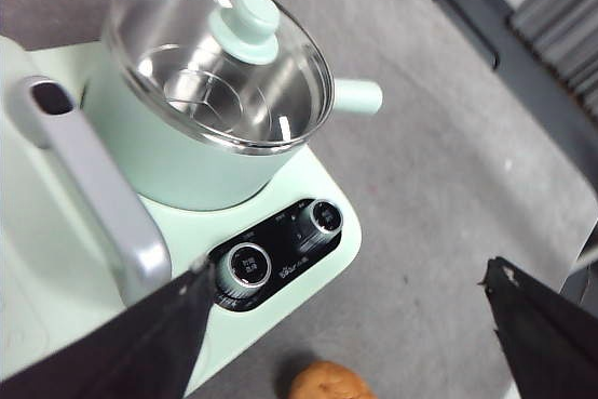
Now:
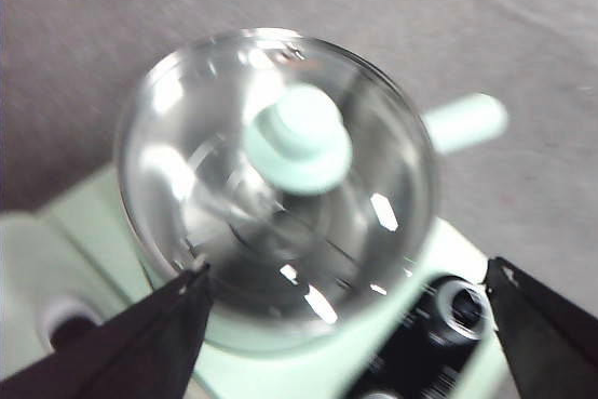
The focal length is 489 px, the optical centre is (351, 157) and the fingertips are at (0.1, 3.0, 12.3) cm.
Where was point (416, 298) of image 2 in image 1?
[287, 205]
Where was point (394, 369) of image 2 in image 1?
[260, 241]
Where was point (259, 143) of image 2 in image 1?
[221, 25]
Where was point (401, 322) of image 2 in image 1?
[271, 216]
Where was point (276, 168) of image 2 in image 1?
[230, 39]
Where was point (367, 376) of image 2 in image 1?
[239, 239]
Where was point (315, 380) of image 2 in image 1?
[199, 230]
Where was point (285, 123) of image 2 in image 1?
[247, 7]
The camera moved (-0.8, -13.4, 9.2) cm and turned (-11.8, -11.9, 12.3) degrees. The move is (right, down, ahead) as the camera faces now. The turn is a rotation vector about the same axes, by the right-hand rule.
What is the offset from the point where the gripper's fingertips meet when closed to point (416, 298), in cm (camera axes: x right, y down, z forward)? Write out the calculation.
In image 1: (287, 205)
Lens distortion: small
Without the rotation = (287, 205) rotated by (11.8, 11.9, -12.3) degrees = (389, 106)
Shift in y = 106 − 298 = -192 px
Pixels from centre = 106 − 157 = -51 px
Depth = (focal length × move down − pixels from centre × move ahead) / shift = (489 × (-13.4) − (-51) × 9.2) / (-192) = (-6552.6 − (-469.2)) / (-192) = -6083.4 / (-192) = 31.7 cm
Right of the camera = (x − centre x) × depth / focal length = (416 − 351) × 31.7 / 489 = 4.2 cm
Down from the camera = (y − centre y) × depth / focal length = (298 − 157) × 31.7 / 489 = 9.1 cm
From the fingertips = (right, down, depth) − fingertips = (4.2, 9.1, 31.7) − (0.1, 3.0, 12.3) = (4.1, 6.1, 19.4) cm
Is that point where the fingertips would close? no
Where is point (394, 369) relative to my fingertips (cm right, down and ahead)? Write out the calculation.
In image 1: (260, 241)
Lens distortion: small
Without the rotation = (260, 241) rotated by (11.8, 11.9, -12.3) degrees = (371, 146)
Shift in y = 146 − 369 = -223 px
Pixels from centre = 146 − 157 = -11 px
Depth = (focal length × move down − pixels from centre × move ahead) / shift = (489 × (-13.4) − (-11) × 9.2) / (-223) = (-6552.6 − (-101.2)) / (-223) = -6451.4 / (-223) = 28.9 cm
Right of the camera = (x − centre x) × depth / focal length = (394 − 351) × 28.9 / 489 = 2.5 cm
Down from the camera = (y − centre y) × depth / focal length = (369 − 157) × 28.9 / 489 = 12.5 cm
From the fingertips = (right, down, depth) − fingertips = (2.5, 12.5, 28.9) − (0.1, 3.0, 12.3) = (2.4, 9.5, 16.6) cm
Is that point where the fingertips would close? no
